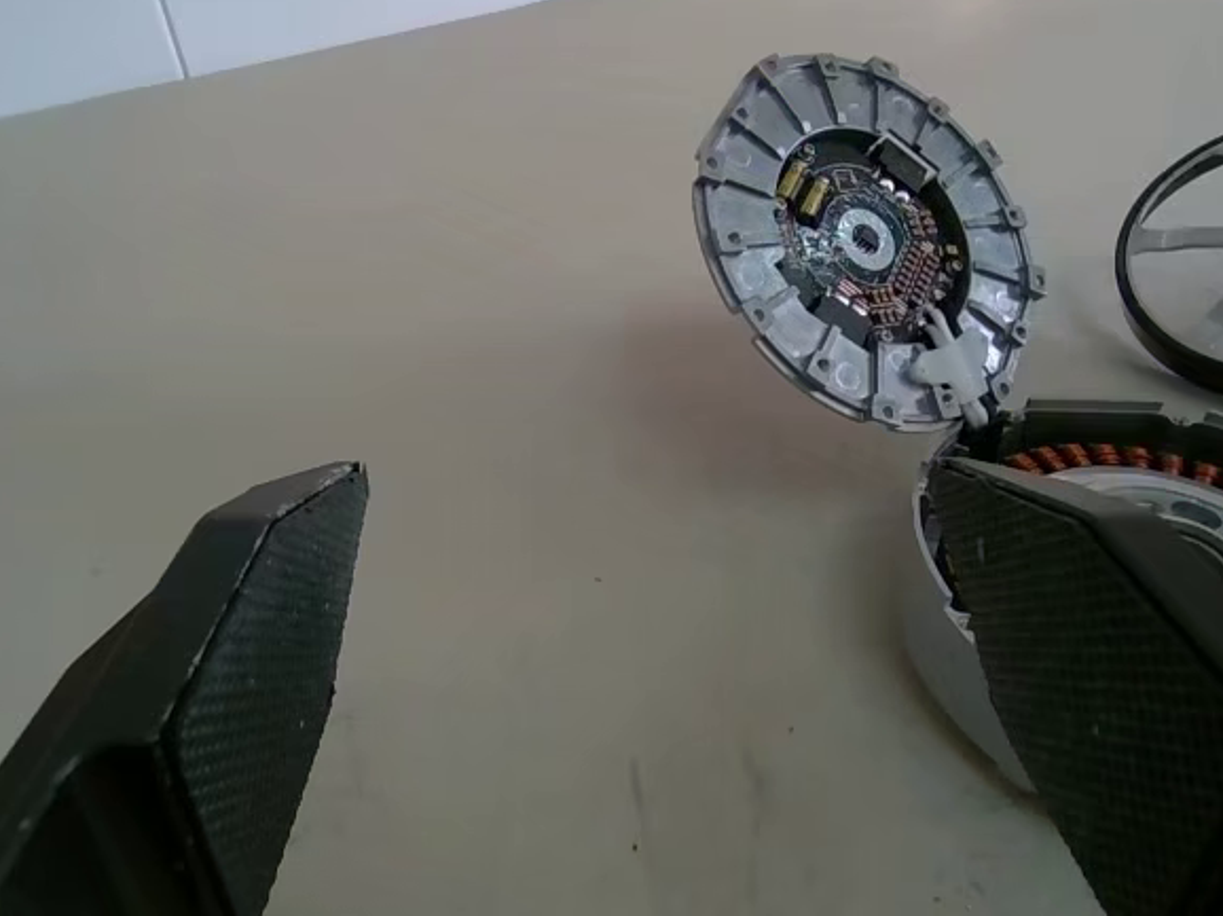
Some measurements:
[request] How about the lid at pixel [860, 227], does it exceed 5 centimetres across?
A. No
B. Yes
[reply] B. Yes
